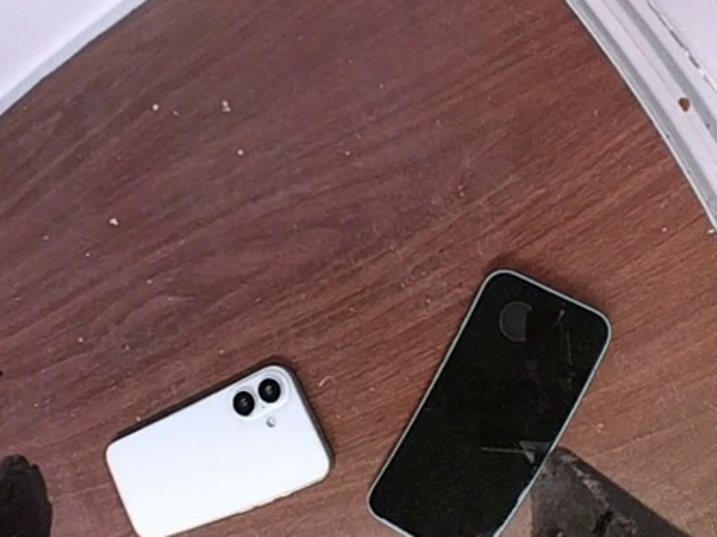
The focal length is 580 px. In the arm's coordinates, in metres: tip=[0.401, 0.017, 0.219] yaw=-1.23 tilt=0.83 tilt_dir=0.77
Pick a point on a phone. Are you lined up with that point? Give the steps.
Phone: at (497, 407)
Going straight down, the gripper lands at: (450, 408)
Offset right in the picture: about 0.024 m
Offset up in the picture: about -0.001 m
Picture right, in the arm's axes = (cos(yaw), sin(yaw)) = (cos(-1.23), sin(-1.23)) = (0.334, -0.942)
Picture up, in the arm's axes = (-sin(yaw), cos(yaw)) = (0.942, 0.334)
Move = offset right * picture right + offset up * picture up = 0.024 * (0.334, -0.942) + (-0.001) * (0.942, 0.334) = (0.007, -0.023) m
Target = tip + move = (0.401, 0.017) + (0.007, -0.023) = (0.408, -0.006) m
Length of the move = sqrt(0.007^2 + (-0.023)^2) = 0.024 m
Lined up (within 0.02 m)? 0.024 >= 0.02, so no
